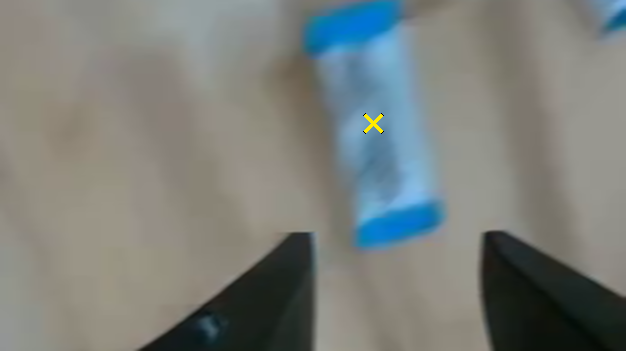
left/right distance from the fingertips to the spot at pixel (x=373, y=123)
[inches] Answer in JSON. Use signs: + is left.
{"left_in": 0.2}
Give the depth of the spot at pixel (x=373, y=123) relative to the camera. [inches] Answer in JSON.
{"answer_in": 8.7}
